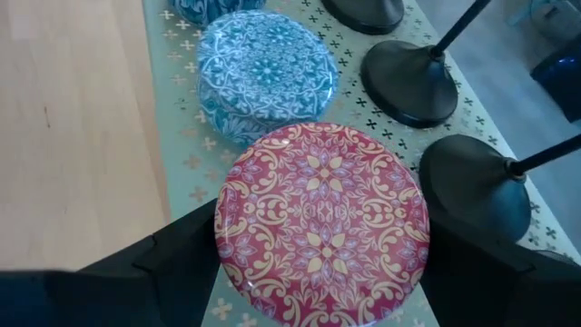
1. I'm aiming for the candle stick holders seen at [410, 82]: left or right from here?
Right
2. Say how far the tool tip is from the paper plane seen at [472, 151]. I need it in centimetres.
No paper plane in this image
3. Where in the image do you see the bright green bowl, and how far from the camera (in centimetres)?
Not found
4. Where in the image can you see the red patterned tin?
[323, 222]
